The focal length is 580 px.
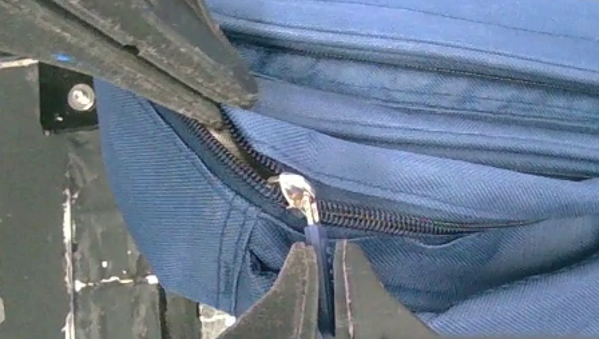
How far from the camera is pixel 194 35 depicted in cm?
15.1

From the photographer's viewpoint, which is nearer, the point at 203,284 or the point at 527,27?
the point at 203,284

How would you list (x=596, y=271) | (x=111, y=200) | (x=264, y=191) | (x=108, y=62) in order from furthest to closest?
(x=111, y=200) > (x=596, y=271) > (x=264, y=191) > (x=108, y=62)

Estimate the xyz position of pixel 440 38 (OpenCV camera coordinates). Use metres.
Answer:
(0.047, -0.044, 0.191)

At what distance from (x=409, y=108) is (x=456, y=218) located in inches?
1.66

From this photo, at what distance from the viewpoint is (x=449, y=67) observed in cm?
19.0

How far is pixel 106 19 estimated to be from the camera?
0.134m

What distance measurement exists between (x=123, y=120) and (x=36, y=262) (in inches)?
11.43

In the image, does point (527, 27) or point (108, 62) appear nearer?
point (108, 62)

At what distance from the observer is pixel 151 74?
0.488ft

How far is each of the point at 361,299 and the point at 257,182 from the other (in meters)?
0.070

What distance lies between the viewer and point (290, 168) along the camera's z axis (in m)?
0.159

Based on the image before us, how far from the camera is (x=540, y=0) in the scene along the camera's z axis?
21.1 centimetres

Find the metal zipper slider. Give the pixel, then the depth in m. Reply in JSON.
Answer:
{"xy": [297, 196], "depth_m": 0.154}

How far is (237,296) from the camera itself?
17.3 centimetres

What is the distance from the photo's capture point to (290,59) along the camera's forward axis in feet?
0.629

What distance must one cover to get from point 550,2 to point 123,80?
15.7cm

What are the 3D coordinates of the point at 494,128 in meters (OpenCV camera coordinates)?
(0.064, -0.013, 0.187)
